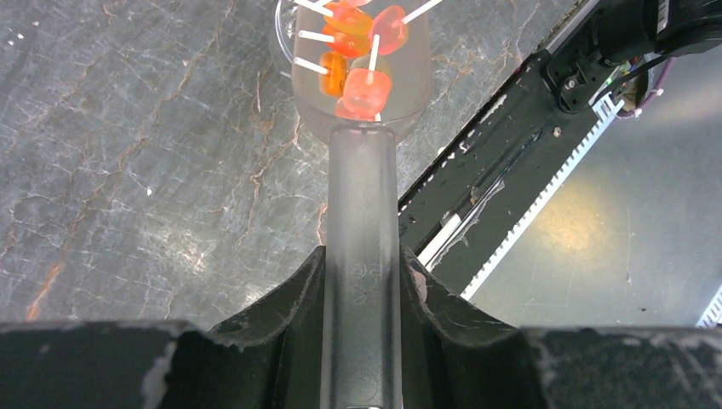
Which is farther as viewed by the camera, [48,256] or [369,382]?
[48,256]

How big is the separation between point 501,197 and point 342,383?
1.112 ft

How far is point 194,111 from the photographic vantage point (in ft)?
0.97

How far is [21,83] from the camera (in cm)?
25.7

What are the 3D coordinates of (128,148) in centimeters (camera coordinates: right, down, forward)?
(-18.4, -4.4, 28.2)

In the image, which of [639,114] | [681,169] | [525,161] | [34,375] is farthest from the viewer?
[681,169]

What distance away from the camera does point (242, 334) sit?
2.58 inches

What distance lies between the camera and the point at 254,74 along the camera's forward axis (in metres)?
0.31

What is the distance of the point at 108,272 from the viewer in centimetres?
28.3

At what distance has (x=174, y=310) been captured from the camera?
30.1 centimetres

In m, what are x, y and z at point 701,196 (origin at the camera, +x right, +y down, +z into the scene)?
(0.477, -0.013, 0.519)

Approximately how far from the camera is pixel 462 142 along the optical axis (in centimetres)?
38.3

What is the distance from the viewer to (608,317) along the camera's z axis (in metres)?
0.47

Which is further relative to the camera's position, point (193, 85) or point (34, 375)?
point (193, 85)

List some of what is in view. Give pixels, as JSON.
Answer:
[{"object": "clear scoop", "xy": [362, 195]}]

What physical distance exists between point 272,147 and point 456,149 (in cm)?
18.6

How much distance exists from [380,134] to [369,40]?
4.8 cm

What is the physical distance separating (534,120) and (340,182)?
0.36 metres
